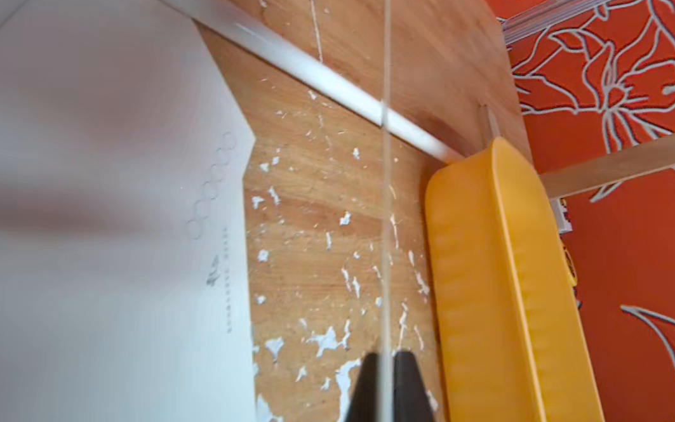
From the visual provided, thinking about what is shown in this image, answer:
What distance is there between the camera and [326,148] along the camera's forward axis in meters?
0.248

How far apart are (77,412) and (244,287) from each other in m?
0.064

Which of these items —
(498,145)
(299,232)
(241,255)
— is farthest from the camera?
(498,145)

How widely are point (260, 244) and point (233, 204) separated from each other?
21mm

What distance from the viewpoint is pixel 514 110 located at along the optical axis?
661 mm

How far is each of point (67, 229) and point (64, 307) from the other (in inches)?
0.81

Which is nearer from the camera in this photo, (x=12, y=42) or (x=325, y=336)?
(x=12, y=42)

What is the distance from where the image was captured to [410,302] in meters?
0.284

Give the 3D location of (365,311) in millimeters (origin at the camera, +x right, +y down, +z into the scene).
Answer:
(17, 50, 247)

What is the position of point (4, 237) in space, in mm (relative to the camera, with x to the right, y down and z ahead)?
(-88, 5, 130)

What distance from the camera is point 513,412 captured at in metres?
0.254

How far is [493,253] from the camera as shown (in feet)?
0.899

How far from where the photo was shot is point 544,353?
379 mm

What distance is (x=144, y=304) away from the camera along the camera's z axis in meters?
0.156

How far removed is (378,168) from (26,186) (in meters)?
0.195

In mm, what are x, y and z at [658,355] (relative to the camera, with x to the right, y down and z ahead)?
(480, 200, 626)

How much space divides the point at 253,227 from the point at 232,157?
30mm

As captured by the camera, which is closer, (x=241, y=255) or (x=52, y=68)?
(x=52, y=68)

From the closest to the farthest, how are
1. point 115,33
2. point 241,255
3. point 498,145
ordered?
point 115,33
point 241,255
point 498,145

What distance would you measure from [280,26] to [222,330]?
15.2cm

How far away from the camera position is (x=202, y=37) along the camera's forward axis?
0.194 metres

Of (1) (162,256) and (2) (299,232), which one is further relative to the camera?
(2) (299,232)

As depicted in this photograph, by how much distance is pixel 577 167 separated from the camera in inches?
16.72
